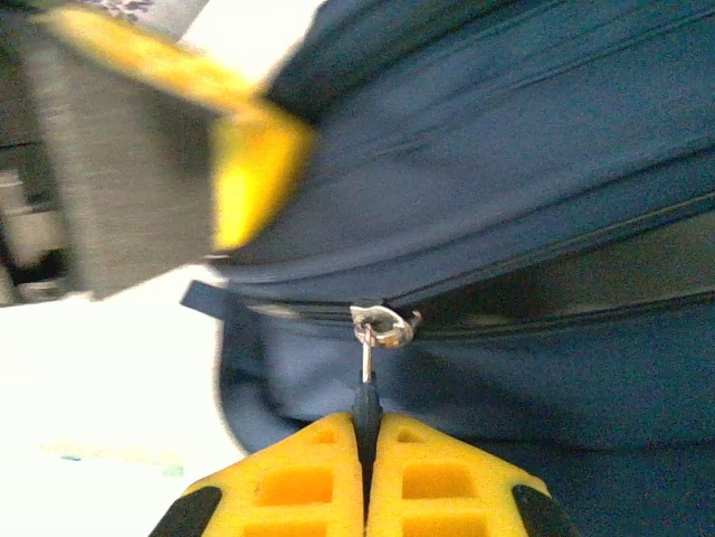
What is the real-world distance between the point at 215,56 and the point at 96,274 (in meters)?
0.537

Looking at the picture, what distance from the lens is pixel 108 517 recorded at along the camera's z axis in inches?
11.56

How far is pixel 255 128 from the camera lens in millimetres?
102

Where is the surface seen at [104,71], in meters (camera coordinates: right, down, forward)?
(-0.047, -0.037, 0.081)

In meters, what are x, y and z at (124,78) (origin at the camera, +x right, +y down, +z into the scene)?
(-0.044, -0.037, 0.083)

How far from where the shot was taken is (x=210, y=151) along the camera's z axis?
0.323 feet

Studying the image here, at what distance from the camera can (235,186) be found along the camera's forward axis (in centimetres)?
10.6

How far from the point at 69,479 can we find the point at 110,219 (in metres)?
0.323

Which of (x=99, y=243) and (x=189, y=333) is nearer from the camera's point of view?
(x=99, y=243)

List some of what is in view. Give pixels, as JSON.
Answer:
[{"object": "metal slider", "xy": [383, 324]}]

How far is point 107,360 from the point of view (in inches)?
15.65

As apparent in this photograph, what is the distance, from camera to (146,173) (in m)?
0.095

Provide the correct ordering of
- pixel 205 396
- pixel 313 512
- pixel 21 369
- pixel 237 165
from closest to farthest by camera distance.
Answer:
pixel 313 512
pixel 237 165
pixel 205 396
pixel 21 369

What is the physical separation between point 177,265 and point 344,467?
0.070 metres

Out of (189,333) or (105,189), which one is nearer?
(105,189)

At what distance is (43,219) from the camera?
10.2 centimetres

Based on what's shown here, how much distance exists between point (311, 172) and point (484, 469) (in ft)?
0.319

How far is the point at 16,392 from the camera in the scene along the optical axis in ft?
1.441
